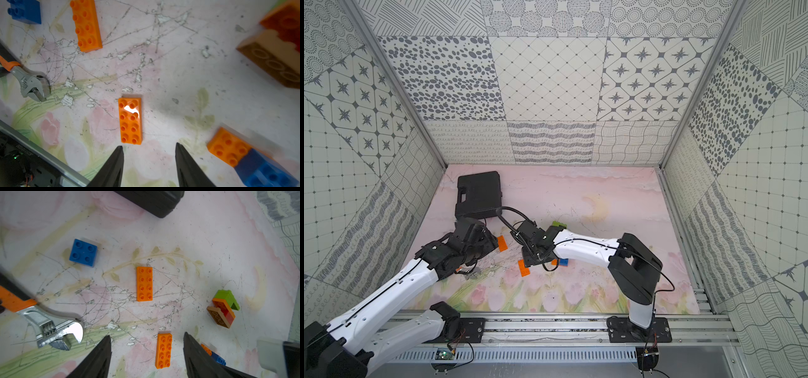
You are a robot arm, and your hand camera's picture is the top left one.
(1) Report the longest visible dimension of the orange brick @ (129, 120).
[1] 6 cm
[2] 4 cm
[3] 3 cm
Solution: [1]
